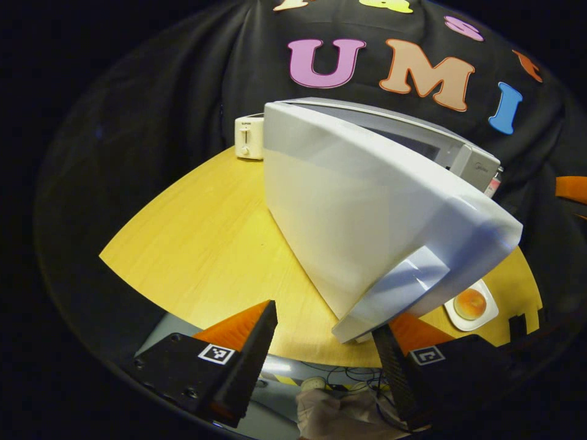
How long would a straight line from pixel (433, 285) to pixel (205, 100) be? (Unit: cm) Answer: approximately 99.8 centimeters
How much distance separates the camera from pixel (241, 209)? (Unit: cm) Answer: approximately 42.1 centimeters
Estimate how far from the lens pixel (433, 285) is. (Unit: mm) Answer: approximately 68 millimeters
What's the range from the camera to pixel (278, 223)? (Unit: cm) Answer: approximately 33.9 centimeters
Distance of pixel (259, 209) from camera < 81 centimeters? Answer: yes
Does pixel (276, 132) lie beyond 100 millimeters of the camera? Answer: yes
